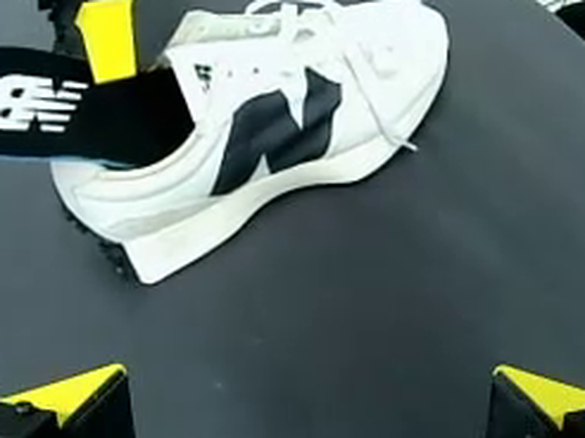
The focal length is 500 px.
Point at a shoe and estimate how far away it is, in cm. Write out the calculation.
Pixel: (307, 89)
Edge pixels: (204, 11), (291, 189)
Apparent size = √((291 − 204)² + (189 − 11)²) = 198 px
Physical size ≈ 12.4 cm
Depth = focal length × physical size ÷ apparent size = 500 × 12.4 ÷ 198 = 31.3 cm
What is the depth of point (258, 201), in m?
0.315
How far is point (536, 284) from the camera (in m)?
0.281
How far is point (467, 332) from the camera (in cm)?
27.2
